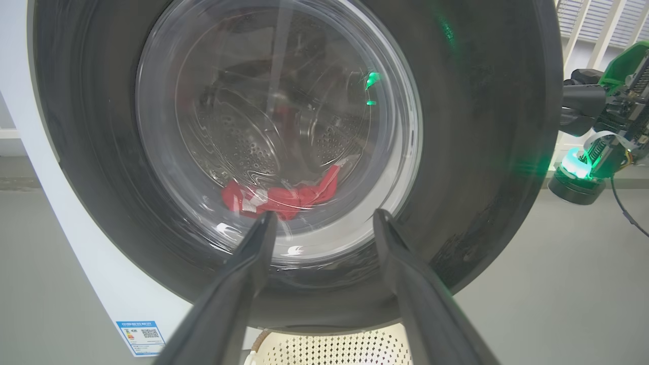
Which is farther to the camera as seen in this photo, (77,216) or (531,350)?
(531,350)

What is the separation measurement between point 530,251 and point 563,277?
4.37 inches

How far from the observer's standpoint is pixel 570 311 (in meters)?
0.58

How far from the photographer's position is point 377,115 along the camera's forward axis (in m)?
0.30

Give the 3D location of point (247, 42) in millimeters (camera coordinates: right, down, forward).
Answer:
(-86, -149, 273)

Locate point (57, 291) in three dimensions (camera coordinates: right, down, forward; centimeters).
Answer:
(-67.9, 29.3, 58.3)

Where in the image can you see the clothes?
(284, 195)

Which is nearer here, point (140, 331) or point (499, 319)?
point (140, 331)

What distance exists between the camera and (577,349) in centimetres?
49.3

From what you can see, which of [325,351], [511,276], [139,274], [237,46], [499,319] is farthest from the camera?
[511,276]

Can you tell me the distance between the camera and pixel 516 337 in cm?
52.1

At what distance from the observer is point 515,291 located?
2.073 ft

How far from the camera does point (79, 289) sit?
595mm

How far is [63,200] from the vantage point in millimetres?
293

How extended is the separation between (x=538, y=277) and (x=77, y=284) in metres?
1.26

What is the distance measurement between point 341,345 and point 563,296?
0.62m

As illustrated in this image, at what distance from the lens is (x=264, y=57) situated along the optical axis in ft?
0.93

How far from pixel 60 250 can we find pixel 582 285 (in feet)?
5.02
